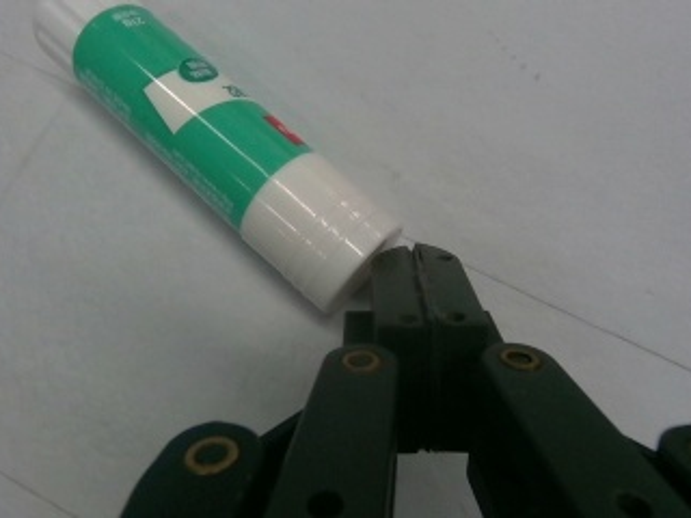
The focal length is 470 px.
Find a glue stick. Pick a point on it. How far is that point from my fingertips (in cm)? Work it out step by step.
Where the fingertips would meet: pixel (405, 285), depth ≈ 11.2 cm
Glue stick: pixel (316, 229), depth ≈ 10.6 cm
Ahead = object depth − fingertip depth = 10.6 − 11.2 = -0.6 cm
Right of the fingertips ≈ -2.1 cm
Down from the fingertips ≈ -1.3 cm
Straight-line distance = √(ahead² + right² + down²) = √((-0.6)² + (-2.1)² + (-1.3)²) = 2.5 cm
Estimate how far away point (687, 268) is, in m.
0.118
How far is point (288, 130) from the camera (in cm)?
11.4
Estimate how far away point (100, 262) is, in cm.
12.0
